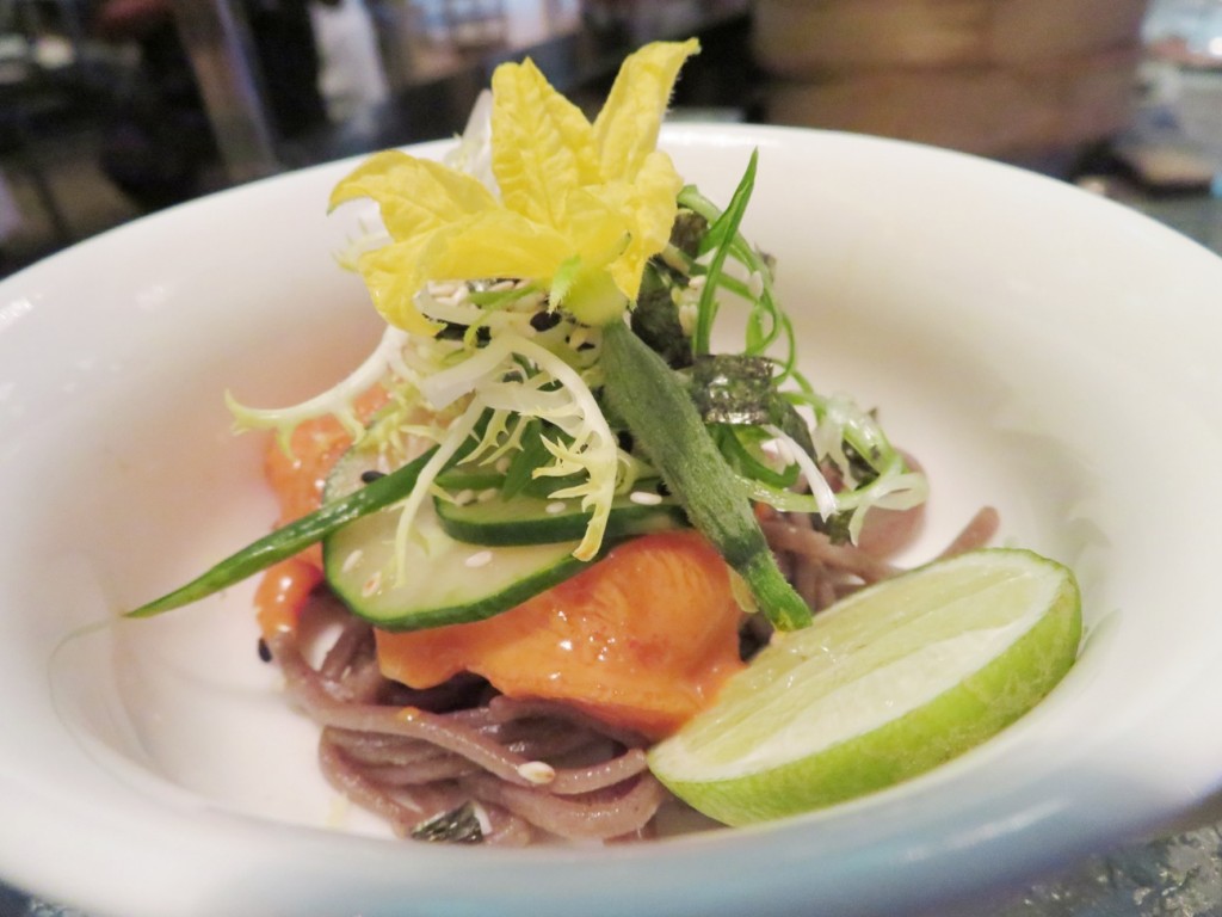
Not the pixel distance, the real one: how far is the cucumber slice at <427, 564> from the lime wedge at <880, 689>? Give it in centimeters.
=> Around 6.5 cm.
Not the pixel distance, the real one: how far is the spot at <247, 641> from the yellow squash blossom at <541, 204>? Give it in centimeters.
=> Around 9.1 cm.
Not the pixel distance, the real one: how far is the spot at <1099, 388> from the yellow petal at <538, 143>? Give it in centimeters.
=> Around 8.4 cm.
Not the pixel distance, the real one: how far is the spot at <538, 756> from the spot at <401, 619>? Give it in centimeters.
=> Around 3.0 cm.
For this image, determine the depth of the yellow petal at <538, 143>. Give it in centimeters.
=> Close to 16.2 cm.
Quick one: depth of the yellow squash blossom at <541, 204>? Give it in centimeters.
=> 16.2 cm.
